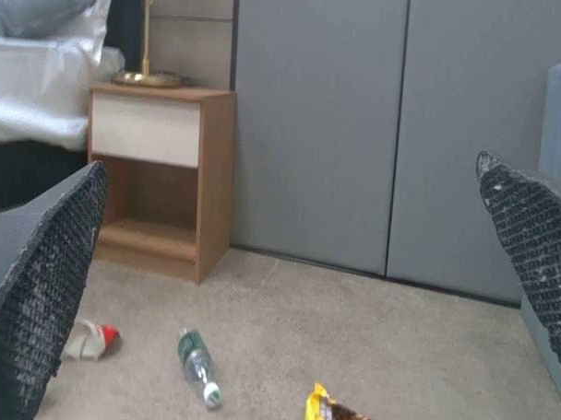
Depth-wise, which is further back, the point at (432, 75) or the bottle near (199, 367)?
point at (432, 75)
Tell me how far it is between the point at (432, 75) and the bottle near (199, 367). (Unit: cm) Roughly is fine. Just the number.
91
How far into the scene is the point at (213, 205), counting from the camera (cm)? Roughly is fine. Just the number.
136
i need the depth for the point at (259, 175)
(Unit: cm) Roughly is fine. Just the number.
151
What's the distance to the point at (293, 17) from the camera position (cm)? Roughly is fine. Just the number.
142
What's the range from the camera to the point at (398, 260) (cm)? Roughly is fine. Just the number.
143
